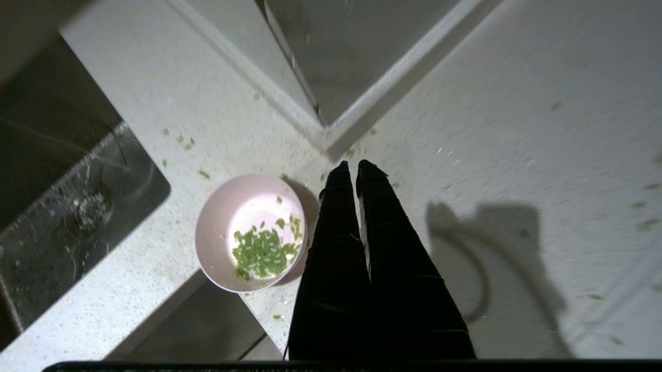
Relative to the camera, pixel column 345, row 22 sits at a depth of 9 inches.
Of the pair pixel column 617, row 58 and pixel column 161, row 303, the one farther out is pixel column 161, row 303.
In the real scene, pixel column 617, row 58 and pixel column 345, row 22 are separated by 9 inches, point to point.
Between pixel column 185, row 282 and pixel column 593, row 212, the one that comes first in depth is pixel column 593, row 212.
